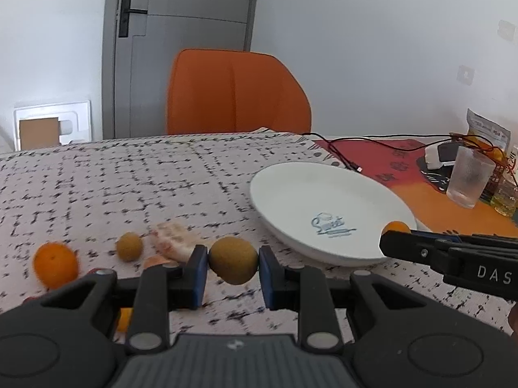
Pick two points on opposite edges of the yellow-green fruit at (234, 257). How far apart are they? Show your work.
Physical size: about 2.2 cm
Endpoints: (219, 276), (248, 242)
Size in the image = sqrt((248 - 219)^2 + (276 - 242)^2) = 45 px
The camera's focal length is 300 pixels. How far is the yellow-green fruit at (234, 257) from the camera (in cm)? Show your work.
Depth = focal length * physical size / size in the image = 300 * 2.2 / 45 = 14.7 cm
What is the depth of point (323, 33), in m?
1.187
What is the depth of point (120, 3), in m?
1.333
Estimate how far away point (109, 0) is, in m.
1.297
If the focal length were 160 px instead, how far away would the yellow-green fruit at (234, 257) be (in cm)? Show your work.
Depth = focal length * physical size / size in the image = 160 * 2.2 / 45 = 7.8 cm
